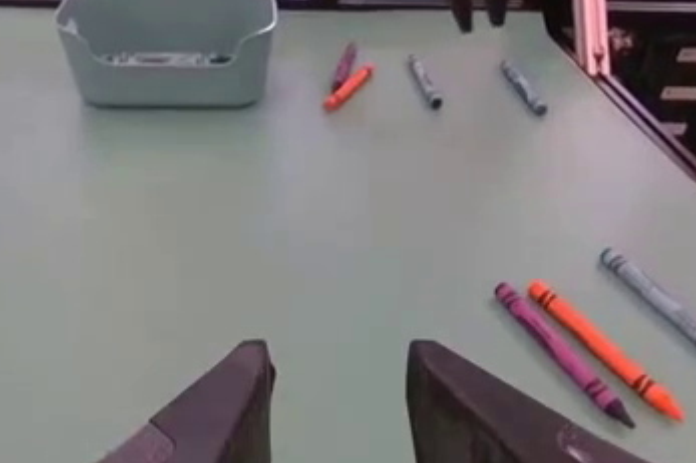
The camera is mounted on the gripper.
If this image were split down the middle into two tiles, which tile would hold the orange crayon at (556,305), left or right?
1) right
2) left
1)
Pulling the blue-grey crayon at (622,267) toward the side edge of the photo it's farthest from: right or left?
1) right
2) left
2)
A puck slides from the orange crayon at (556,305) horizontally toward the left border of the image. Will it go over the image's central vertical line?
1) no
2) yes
2)
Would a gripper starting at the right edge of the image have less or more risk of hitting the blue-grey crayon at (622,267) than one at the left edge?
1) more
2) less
1)
